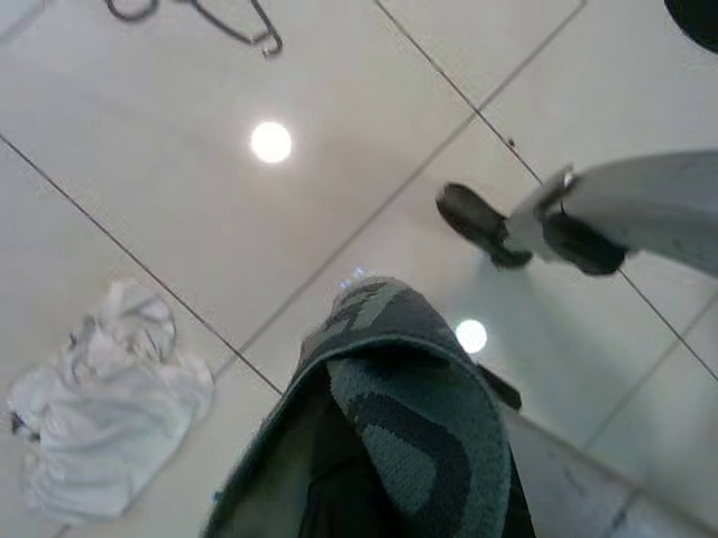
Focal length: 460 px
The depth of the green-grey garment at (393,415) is 7.4 cm.
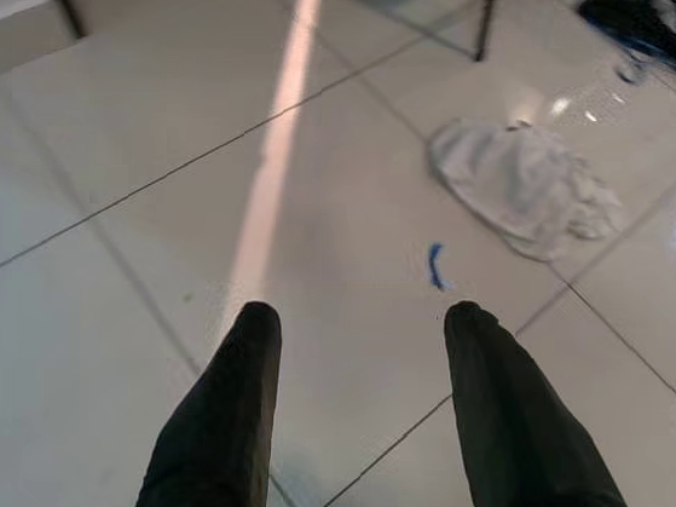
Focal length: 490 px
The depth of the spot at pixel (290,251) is 80.0 cm.
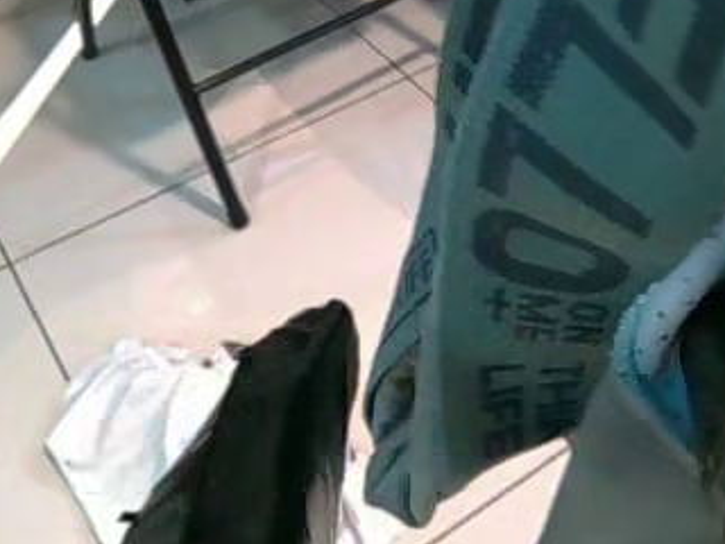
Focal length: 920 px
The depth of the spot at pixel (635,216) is 8.4 cm.
